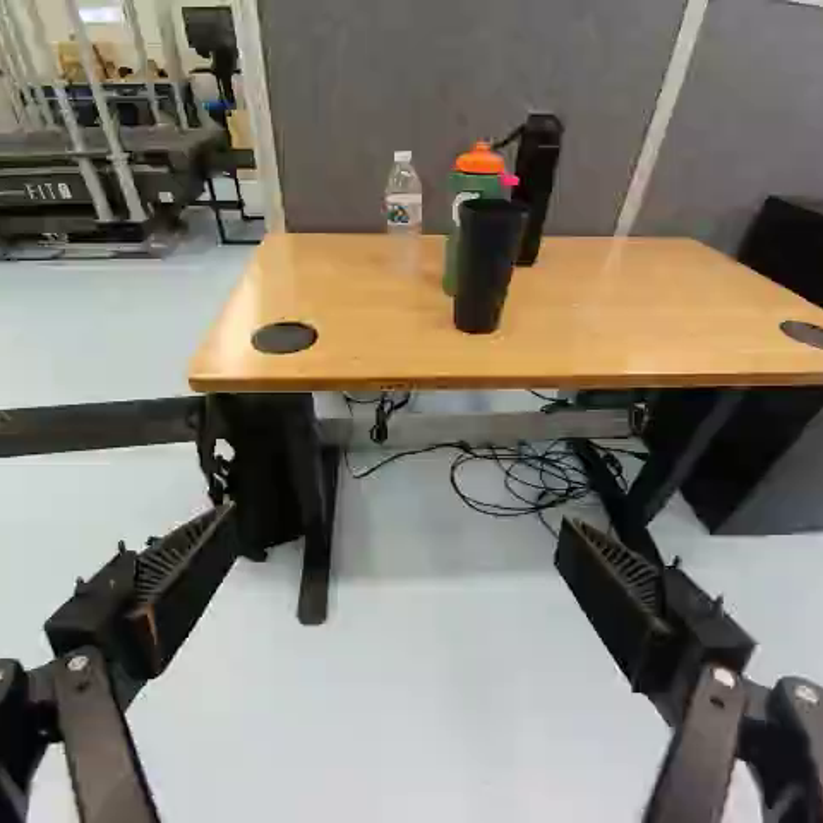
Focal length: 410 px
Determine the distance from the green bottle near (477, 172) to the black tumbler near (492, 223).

~14.3 cm

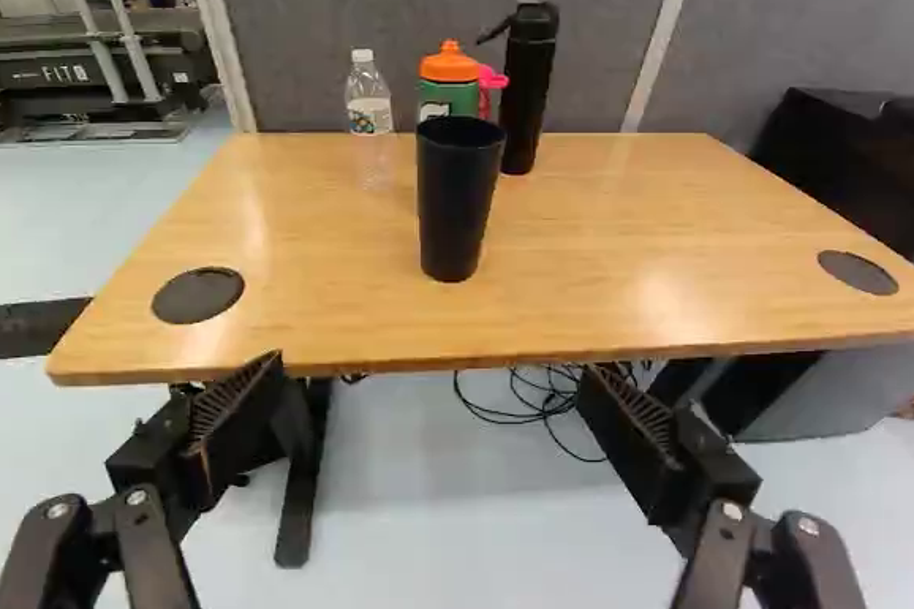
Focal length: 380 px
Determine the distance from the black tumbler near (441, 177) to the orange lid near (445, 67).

~15.5 cm

